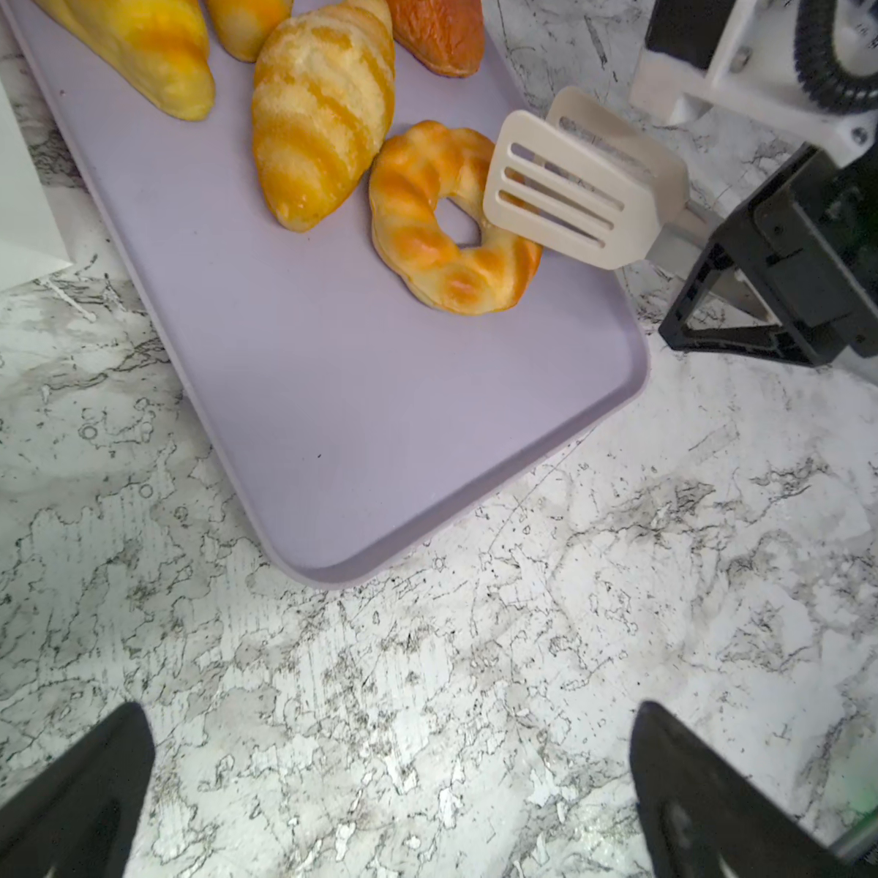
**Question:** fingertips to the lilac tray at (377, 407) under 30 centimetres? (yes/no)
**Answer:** Yes

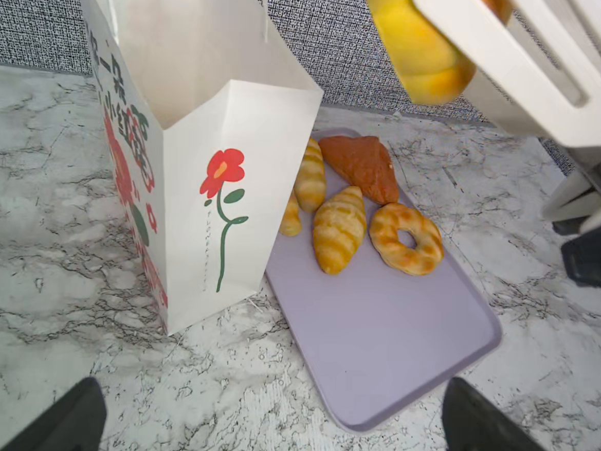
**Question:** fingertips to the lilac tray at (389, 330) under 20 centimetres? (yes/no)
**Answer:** No

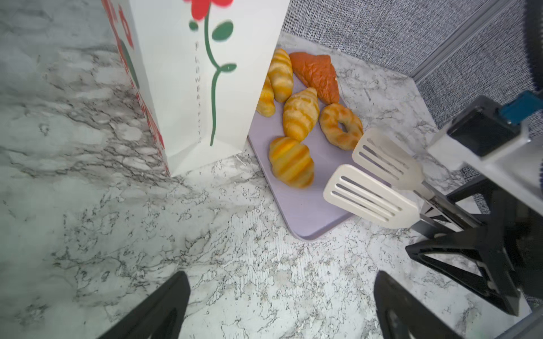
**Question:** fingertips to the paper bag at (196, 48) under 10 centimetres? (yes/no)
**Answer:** No

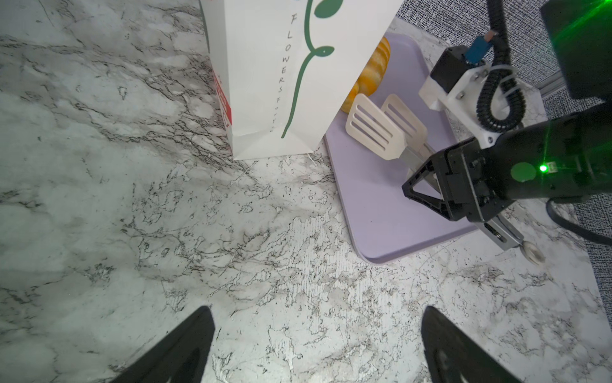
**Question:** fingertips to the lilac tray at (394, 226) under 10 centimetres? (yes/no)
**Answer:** No

